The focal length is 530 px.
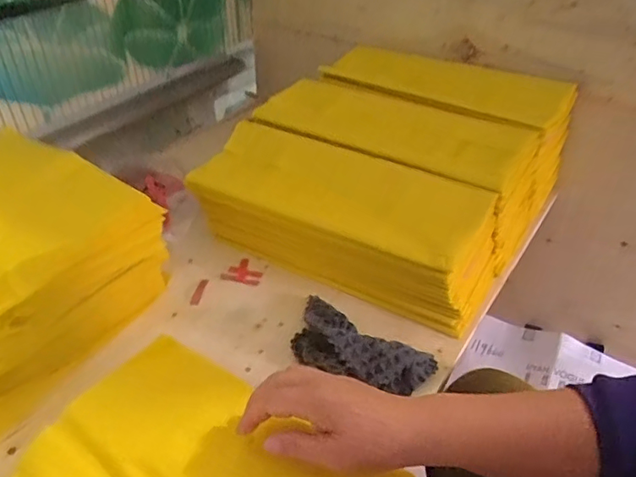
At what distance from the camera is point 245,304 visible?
66.0cm

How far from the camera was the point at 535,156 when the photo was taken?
731 millimetres

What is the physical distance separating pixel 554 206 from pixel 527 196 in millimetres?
135

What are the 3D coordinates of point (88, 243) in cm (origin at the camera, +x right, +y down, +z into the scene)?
(-23.1, 0.6, 54.2)

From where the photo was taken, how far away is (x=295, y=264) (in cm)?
69.6

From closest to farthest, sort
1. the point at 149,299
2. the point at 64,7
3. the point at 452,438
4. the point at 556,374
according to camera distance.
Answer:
1. the point at 452,438
2. the point at 149,299
3. the point at 64,7
4. the point at 556,374

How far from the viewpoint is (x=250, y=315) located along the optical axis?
643 mm

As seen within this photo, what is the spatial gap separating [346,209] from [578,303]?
57.9cm

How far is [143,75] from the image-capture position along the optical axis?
903 mm

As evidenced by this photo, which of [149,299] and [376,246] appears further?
[149,299]

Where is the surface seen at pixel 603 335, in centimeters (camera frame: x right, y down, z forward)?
(53.2, 18.1, 96.6)

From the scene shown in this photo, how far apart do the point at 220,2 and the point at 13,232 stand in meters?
0.638

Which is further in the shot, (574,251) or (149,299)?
(574,251)

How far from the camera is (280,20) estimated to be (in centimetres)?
109.2

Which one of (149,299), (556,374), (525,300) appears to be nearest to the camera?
(149,299)

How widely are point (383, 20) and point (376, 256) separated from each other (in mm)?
550

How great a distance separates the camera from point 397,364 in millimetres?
537

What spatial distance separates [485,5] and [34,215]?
69.4 cm

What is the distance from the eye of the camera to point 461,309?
59.6 centimetres

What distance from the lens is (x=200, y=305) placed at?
65.9 centimetres

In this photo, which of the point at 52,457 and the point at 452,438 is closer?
the point at 452,438

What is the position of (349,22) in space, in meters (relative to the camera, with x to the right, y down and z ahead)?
(0.059, -0.389, 0.999)

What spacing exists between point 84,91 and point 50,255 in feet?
1.323
